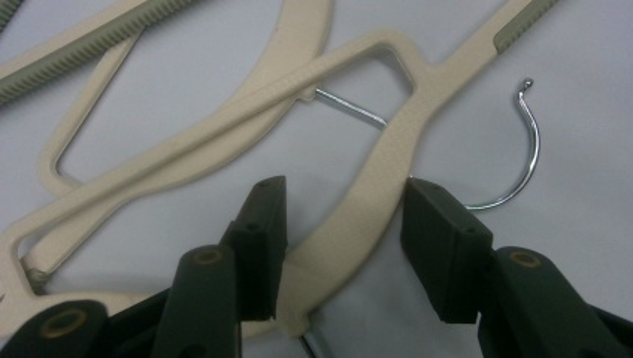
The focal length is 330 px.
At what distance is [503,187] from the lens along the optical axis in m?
0.105

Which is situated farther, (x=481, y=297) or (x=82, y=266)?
(x=82, y=266)

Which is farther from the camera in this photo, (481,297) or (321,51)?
(321,51)

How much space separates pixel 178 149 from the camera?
108 millimetres

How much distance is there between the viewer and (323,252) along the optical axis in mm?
89

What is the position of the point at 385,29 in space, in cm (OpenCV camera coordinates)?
(2.4, -5.1, 10.9)

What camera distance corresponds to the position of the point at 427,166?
10.7cm

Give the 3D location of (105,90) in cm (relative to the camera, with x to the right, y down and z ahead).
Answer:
(-7.7, -3.3, 11.8)

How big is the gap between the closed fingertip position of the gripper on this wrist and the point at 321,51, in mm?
54

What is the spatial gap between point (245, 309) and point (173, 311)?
2.2 cm

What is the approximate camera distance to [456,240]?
0.065 metres

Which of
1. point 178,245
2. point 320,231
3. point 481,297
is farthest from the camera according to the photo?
point 178,245

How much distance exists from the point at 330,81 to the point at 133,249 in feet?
0.294

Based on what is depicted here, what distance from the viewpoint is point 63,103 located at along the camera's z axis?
0.391 ft

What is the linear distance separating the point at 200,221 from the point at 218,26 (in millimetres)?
71

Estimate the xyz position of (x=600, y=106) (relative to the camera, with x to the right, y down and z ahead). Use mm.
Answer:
(94, -24, 106)

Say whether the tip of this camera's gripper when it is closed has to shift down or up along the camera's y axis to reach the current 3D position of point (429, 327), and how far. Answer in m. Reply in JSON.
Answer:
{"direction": "down", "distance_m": 0.038}

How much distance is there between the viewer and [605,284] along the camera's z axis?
0.327 feet

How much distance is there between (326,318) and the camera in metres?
0.100

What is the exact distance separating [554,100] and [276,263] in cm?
10.5

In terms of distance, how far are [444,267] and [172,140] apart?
91 millimetres

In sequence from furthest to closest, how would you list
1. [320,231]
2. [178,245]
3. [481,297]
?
[178,245]
[320,231]
[481,297]

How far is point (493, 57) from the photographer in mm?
107

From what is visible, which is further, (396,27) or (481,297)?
(396,27)

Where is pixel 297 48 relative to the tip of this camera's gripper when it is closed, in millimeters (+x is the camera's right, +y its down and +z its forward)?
(-15, -54, 1)

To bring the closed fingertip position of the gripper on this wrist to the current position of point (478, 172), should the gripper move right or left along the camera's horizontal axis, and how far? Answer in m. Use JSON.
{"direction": "right", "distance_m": 0.045}
